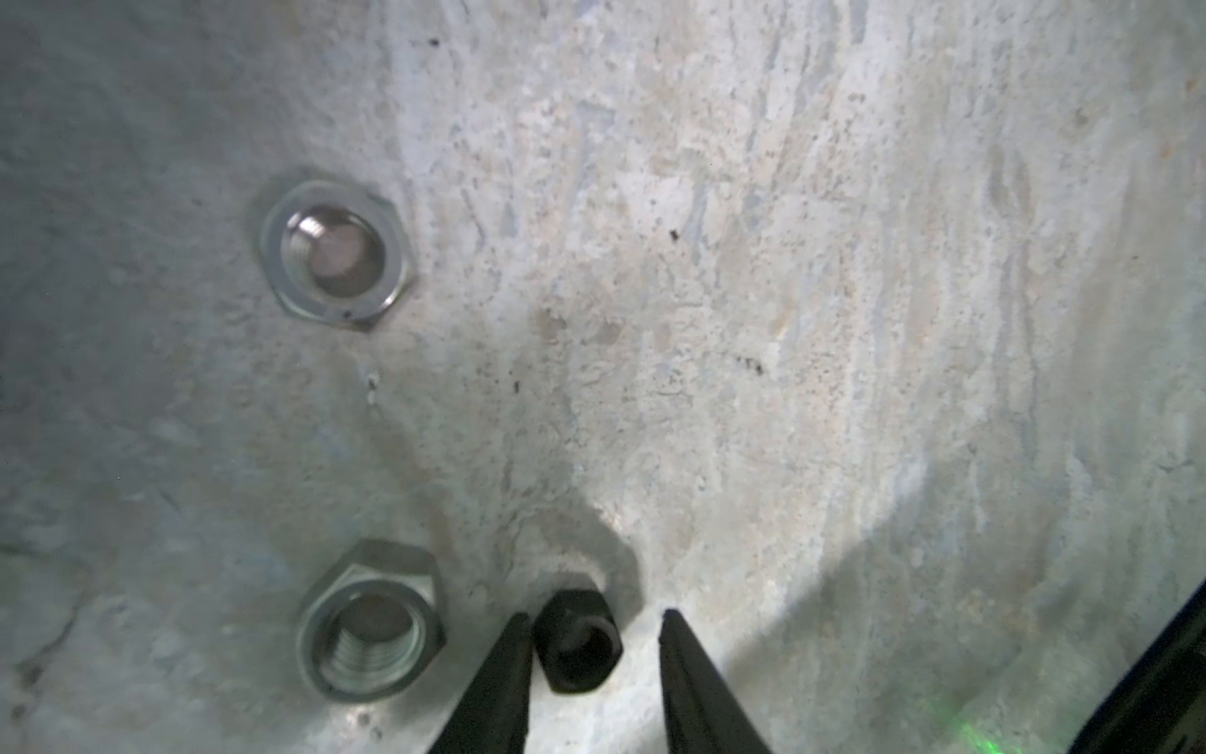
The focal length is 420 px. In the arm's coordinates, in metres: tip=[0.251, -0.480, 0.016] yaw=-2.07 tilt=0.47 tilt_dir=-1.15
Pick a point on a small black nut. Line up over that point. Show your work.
Small black nut: pixel (575, 632)
Spot straight below the gripper: (592, 631)
Error right in the image ≈ -0.004 m
Error up in the image ≈ 0.001 m
Image right, in the arm's axes = (cos(yaw), sin(yaw)) = (cos(-2.07), sin(-2.07)) = (-0.479, -0.878)
Image up, in the arm's axes = (-sin(yaw), cos(yaw)) = (0.878, -0.479)
Move = error right × image right + error up × image up = -0.004 × (-0.479, -0.878) + 0.001 × (0.878, -0.479) = (0.003, 0.003) m
Goal = tip + move = (0.251, -0.480) + (0.003, 0.003) = (0.254, -0.477) m
Length of the move = √(0.003² + 0.003²) = 0.004 m
Lined up before the move (within 0.02 m)? 0.004 < 0.02, so yes
